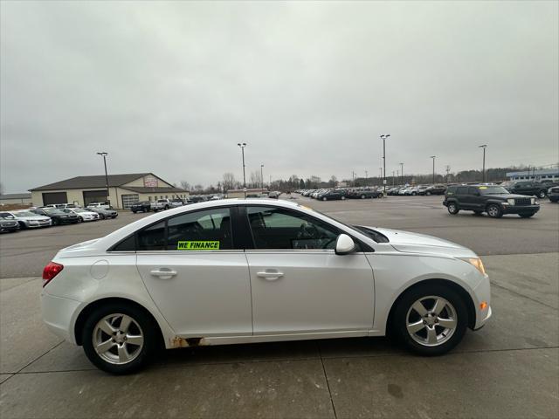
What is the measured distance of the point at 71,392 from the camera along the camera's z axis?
233 centimetres

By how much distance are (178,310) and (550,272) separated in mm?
6575

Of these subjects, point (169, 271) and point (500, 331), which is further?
point (500, 331)

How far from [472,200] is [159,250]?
17.0m

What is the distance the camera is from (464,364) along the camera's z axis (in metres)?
2.47

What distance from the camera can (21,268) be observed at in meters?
6.82

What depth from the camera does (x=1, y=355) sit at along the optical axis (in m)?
2.91

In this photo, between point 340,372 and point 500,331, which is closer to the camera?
point 340,372

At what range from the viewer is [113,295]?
7.86 ft

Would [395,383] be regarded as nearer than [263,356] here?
Yes

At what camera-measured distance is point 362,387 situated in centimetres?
224

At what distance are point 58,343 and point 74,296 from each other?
1304mm

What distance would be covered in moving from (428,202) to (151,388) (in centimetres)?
3051

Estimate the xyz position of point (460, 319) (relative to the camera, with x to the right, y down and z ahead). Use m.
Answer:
(1.83, 1.11, 2.58)

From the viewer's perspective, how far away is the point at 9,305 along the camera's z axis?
4.25 metres

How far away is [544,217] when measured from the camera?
505 inches

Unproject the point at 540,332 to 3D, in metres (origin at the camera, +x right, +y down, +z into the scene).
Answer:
(3.00, 1.41, 2.95)

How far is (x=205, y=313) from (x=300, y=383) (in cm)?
108

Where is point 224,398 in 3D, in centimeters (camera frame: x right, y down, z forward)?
(-46, 160, 217)

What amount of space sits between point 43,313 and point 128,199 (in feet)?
207

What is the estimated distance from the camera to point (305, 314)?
2520 mm
